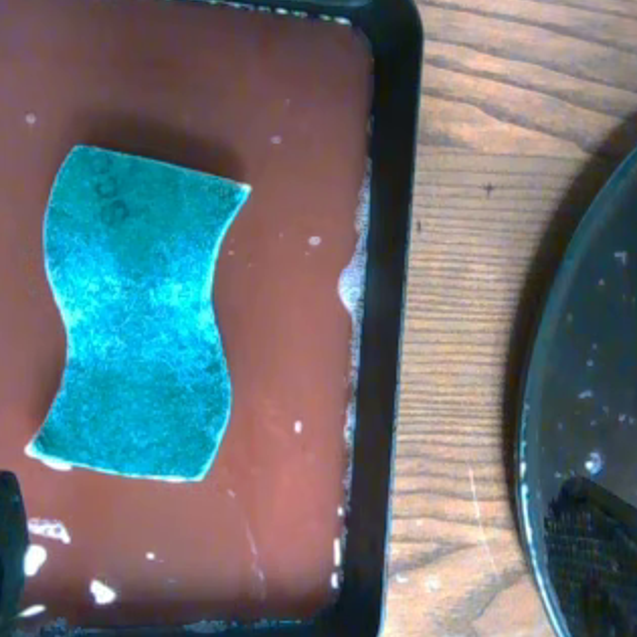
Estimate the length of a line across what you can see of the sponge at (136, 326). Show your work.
Actual span: about 11.6 cm
Opposite edges: (123, 475), (151, 159)
Span in the image = sqrt((151 - 123)^2 + (475 - 159)^2) = 317 px
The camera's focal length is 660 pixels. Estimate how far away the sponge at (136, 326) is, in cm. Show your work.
Depth = focal length * actual span / span in the image = 660 * 11.6 / 317 = 24.2 cm
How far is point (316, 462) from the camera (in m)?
0.281
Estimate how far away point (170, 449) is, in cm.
24.1
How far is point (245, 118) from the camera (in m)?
0.270
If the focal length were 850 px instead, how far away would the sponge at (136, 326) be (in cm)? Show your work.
Depth = focal length * actual span / span in the image = 850 * 11.6 / 317 = 31.1 cm
